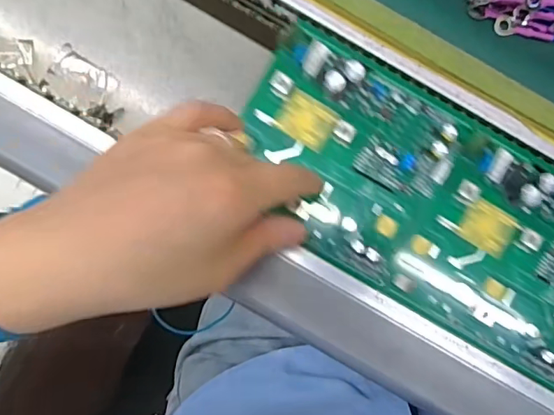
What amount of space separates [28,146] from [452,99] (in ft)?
0.830

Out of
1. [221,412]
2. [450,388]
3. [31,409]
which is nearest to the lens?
[450,388]

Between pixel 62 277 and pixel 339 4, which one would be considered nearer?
pixel 62 277

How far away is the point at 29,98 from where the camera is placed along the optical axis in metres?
0.335

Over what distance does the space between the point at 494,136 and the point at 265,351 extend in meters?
0.288

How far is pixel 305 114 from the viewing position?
1.054 ft

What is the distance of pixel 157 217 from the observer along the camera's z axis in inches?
8.45

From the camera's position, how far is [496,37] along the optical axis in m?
0.303

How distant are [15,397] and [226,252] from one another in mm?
546

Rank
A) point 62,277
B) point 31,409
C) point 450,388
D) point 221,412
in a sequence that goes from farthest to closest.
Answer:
point 31,409
point 221,412
point 450,388
point 62,277

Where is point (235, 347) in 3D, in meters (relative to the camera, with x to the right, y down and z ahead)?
(-0.038, 0.133, 0.489)

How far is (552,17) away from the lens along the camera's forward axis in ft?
0.951

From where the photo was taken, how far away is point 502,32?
0.302 m

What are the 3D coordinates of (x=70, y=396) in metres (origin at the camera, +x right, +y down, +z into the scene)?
(-0.331, 0.309, 0.878)

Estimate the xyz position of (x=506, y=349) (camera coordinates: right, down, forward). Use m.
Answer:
(0.140, 0.088, 0.295)

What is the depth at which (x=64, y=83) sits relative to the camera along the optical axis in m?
0.449

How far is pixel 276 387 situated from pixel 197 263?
0.851ft

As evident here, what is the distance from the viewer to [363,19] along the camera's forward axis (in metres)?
0.312

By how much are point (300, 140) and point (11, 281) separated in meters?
0.176

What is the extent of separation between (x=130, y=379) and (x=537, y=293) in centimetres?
97.8

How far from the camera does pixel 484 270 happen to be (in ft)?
0.992

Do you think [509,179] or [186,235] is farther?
[509,179]

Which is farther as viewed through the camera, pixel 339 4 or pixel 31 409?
pixel 31 409
